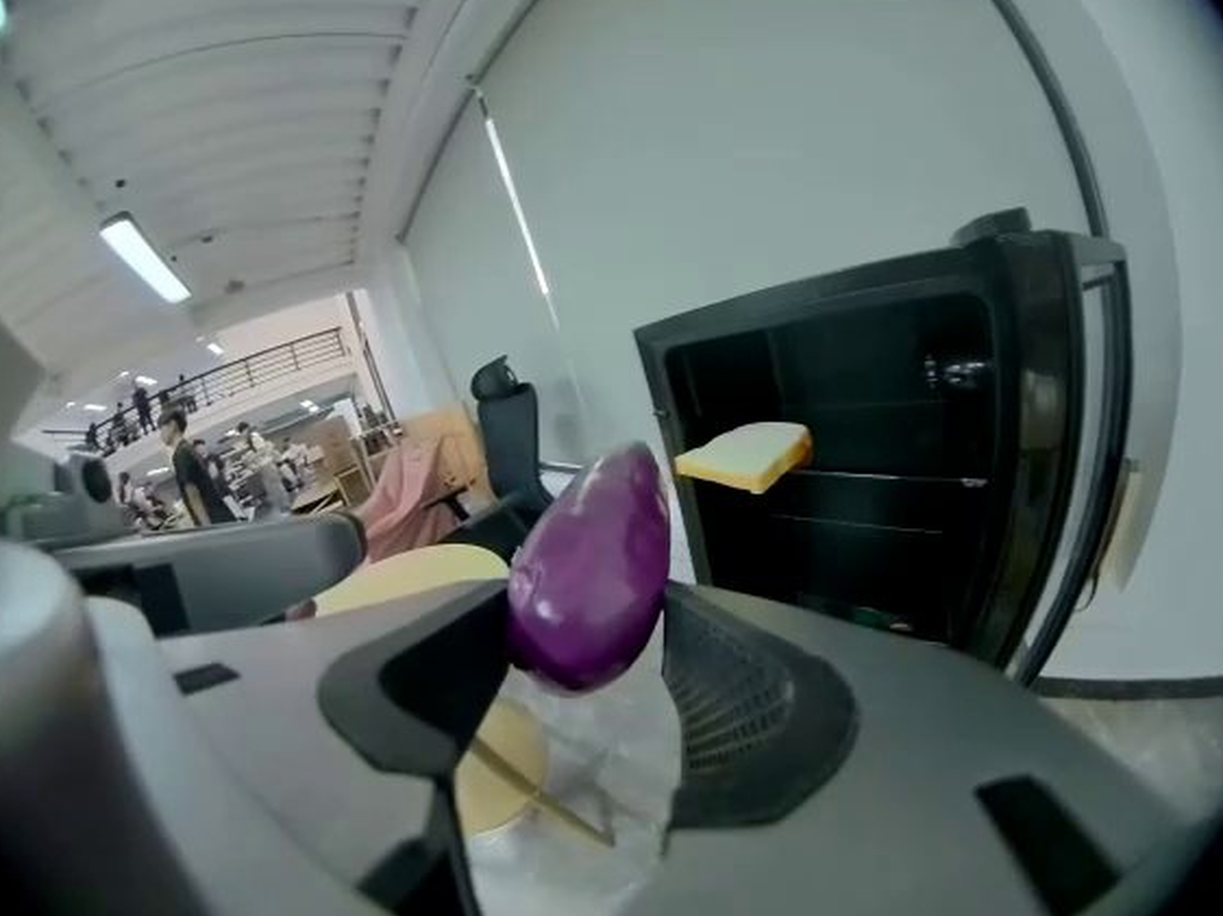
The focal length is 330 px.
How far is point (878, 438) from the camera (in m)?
0.42
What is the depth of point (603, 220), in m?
1.04
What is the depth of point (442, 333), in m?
2.48
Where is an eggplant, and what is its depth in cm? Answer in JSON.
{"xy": [595, 568], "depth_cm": 9.3}
